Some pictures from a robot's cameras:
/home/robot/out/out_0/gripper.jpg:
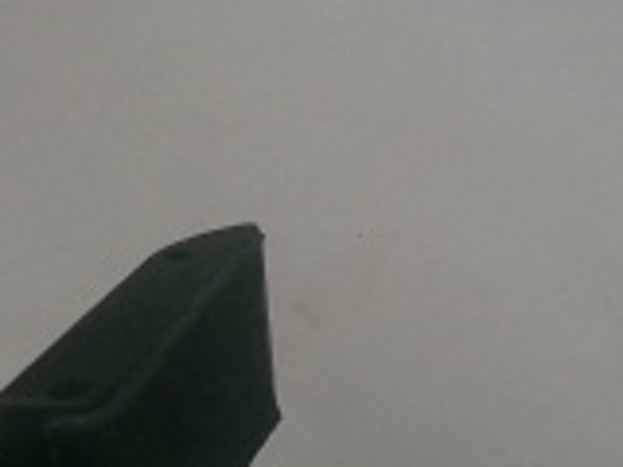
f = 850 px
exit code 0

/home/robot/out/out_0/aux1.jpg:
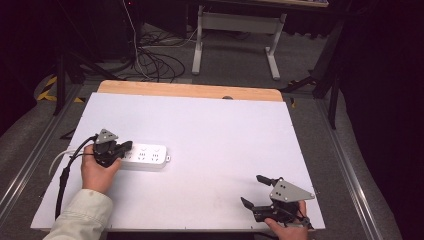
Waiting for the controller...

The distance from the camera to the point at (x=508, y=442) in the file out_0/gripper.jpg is 17.3cm.
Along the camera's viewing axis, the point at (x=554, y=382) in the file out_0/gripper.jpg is 18.1cm out.
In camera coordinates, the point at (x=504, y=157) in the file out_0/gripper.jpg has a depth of 23.3cm.
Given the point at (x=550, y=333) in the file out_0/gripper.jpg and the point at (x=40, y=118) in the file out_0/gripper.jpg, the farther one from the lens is the point at (x=40, y=118) in the file out_0/gripper.jpg.
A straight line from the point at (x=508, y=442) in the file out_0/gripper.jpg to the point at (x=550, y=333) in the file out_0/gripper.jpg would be 3.0cm long.
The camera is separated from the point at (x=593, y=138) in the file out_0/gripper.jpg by 23.6cm.
